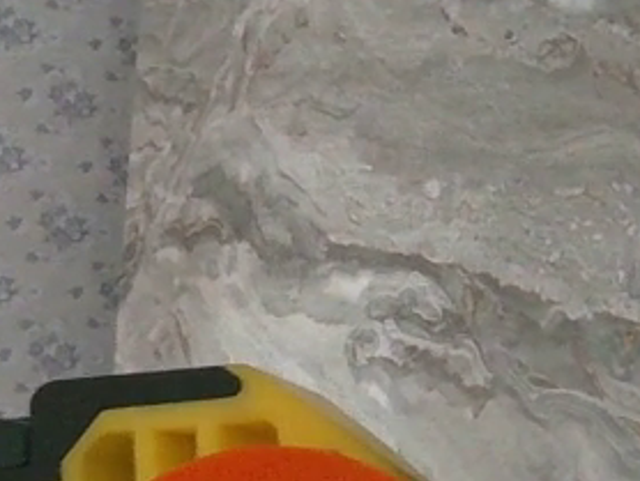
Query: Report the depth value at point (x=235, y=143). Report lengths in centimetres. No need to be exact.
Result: Estimated at 63 cm.
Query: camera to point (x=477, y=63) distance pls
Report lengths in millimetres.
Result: Its depth is about 466 mm.
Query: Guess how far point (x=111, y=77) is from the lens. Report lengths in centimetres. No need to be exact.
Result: Roughly 83 cm from the viewpoint.
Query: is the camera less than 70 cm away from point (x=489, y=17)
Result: Yes.
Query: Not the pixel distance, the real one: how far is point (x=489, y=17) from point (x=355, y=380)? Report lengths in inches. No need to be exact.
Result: Close to 8 in.
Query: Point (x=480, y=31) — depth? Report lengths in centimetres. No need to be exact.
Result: The camera is 47 cm from point (x=480, y=31).
